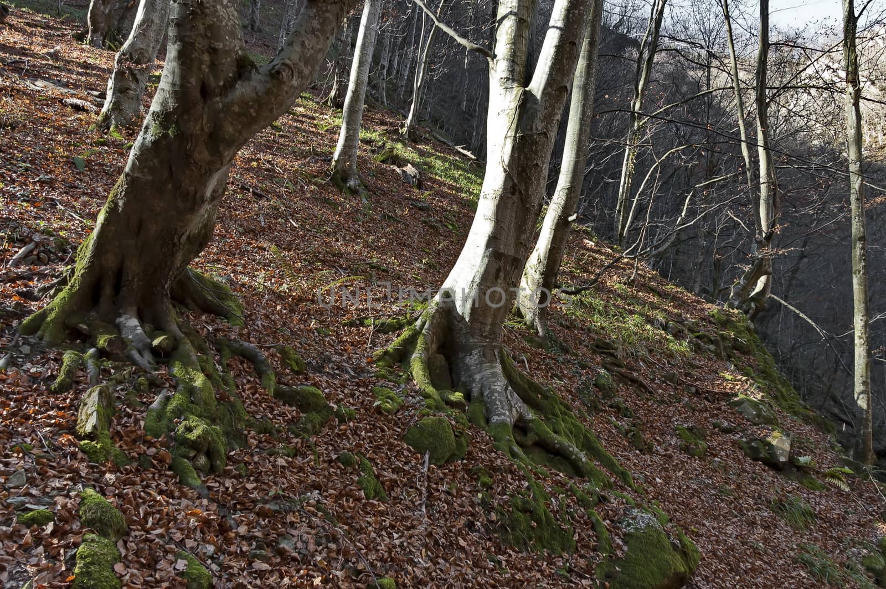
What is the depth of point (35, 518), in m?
2.482
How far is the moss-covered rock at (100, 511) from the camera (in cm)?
264.8
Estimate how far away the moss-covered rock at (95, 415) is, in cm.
325.4
